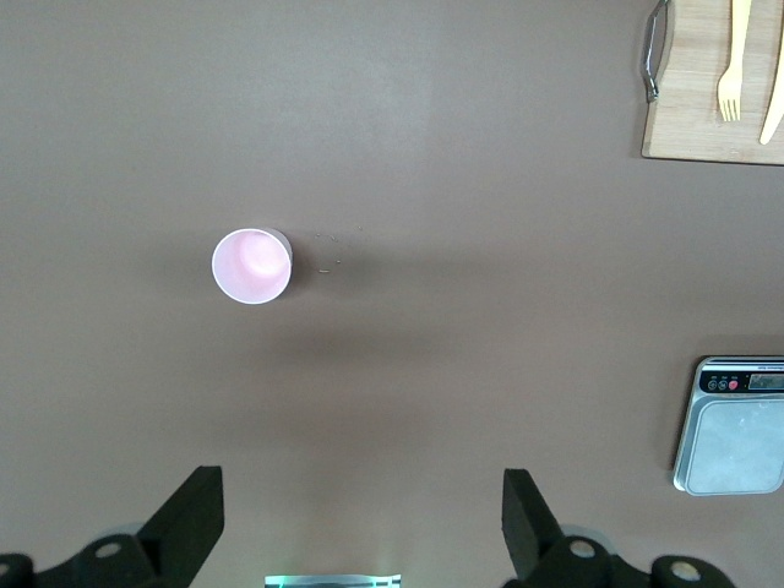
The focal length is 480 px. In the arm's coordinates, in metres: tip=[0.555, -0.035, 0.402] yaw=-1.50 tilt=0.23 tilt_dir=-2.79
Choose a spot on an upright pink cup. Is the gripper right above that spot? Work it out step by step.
Upright pink cup: pixel (251, 265)
Where the gripper would land: (363, 247)
Offset right in the image ≈ -0.128 m
Offset up in the image ≈ -0.014 m
Image right, in the arm's axes = (cos(yaw), sin(yaw)) = (cos(-1.50), sin(-1.50)) = (0.071, -0.997)
Image up, in the arm's axes = (-sin(yaw), cos(yaw)) = (0.997, 0.071)
Move = offset right × image right + offset up × image up = -0.128 × (0.071, -0.997) + (-0.014) × (0.997, 0.071) = (-0.023, 0.127) m
Goal = tip + move = (0.555, -0.035) + (-0.023, 0.127) = (0.532, 0.092) m
Length of the move = √((-0.023)² + 0.127²) = 0.129 m
Lined up (within 0.02 m)? 0.129 ≥ 0.02, so no
